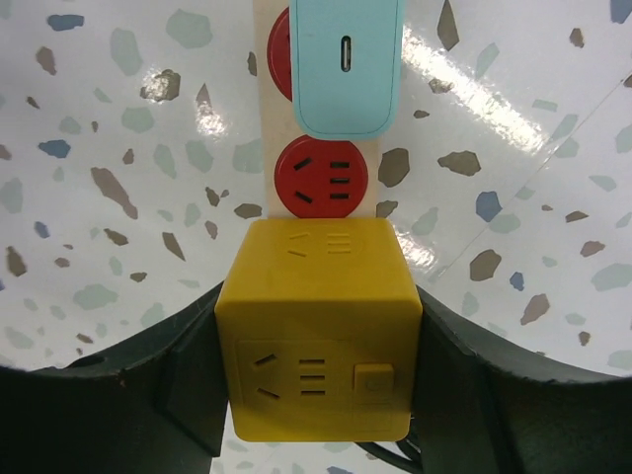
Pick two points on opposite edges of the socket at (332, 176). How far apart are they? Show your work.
Actual span ≈ 3.6 cm
Edge pixels: (275, 176), (367, 176)
Span in pixels = 367 − 275 = 92 px
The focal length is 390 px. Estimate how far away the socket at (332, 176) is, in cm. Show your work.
Depth = focal length × actual span / span in pixels = 390 × 3.6 / 92 = 15.3 cm
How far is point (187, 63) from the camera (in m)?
0.168
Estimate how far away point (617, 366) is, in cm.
22.1
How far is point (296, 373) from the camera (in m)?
0.114
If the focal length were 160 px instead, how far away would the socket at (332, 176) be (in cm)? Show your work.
Depth = focal length × actual span / span in pixels = 160 × 3.6 / 92 = 6.3 cm
